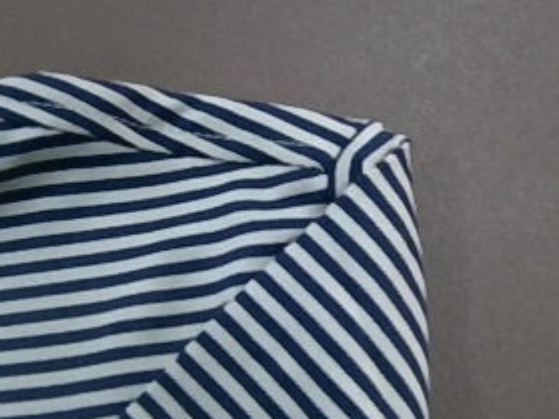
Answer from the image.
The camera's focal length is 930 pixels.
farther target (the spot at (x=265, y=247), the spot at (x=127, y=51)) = the spot at (x=127, y=51)
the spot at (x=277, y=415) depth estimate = 20 cm
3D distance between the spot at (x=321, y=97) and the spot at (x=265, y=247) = 5 cm
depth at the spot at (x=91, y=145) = 23 cm
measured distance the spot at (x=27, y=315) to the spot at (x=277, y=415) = 7 cm
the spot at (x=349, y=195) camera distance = 21 cm
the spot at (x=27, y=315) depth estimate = 22 cm
